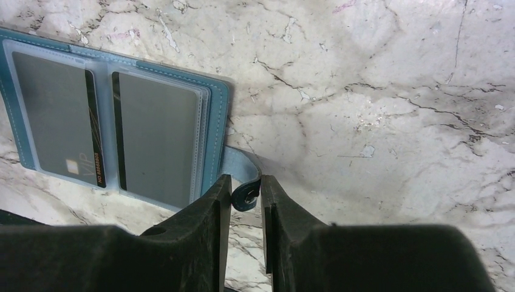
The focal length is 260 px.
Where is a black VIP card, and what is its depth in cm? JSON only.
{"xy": [56, 83], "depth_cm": 15.7}
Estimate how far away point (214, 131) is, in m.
0.157
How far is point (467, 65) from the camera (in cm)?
12.2
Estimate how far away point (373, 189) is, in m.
0.161
